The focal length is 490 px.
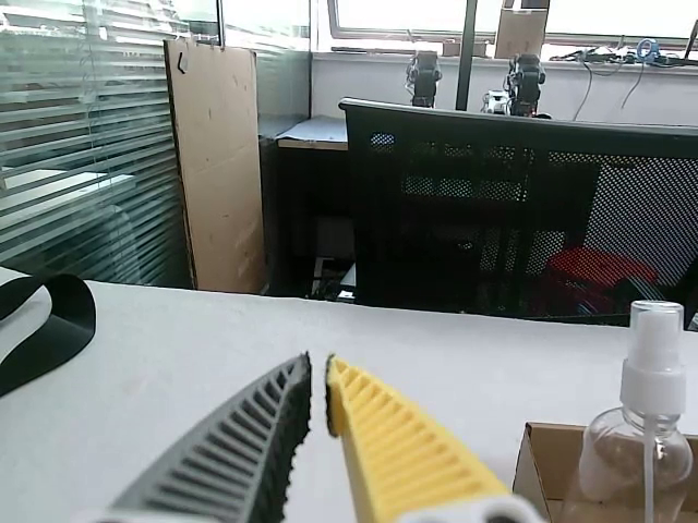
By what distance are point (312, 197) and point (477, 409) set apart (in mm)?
1301

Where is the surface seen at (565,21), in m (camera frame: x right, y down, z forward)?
(0.800, -0.846, 1.764)

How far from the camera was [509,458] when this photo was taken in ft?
1.045

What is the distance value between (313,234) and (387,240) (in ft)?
3.304

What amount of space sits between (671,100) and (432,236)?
1.588m

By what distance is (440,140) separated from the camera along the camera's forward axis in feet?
2.003

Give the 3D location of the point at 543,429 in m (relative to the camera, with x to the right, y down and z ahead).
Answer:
(0.110, 0.093, 0.269)

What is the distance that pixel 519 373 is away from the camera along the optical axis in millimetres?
394

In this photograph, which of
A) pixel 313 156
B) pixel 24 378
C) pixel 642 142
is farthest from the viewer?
pixel 313 156

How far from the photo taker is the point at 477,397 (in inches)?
14.40

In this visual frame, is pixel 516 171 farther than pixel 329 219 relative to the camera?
No

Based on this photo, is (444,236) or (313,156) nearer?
(444,236)

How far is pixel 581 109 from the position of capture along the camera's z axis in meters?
1.826

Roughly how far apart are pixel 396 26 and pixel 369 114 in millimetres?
1381

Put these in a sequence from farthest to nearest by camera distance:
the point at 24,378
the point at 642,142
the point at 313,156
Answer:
the point at 313,156, the point at 642,142, the point at 24,378

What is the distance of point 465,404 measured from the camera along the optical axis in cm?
35.8

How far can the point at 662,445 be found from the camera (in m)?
0.175

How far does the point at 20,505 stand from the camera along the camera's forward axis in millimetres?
266

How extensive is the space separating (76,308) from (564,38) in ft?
6.236

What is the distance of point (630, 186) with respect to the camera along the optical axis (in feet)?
1.976

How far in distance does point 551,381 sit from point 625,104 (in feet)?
5.797

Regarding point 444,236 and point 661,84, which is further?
point 661,84

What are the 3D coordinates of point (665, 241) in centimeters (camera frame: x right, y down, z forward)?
(41.1, -2.1, 62.6)
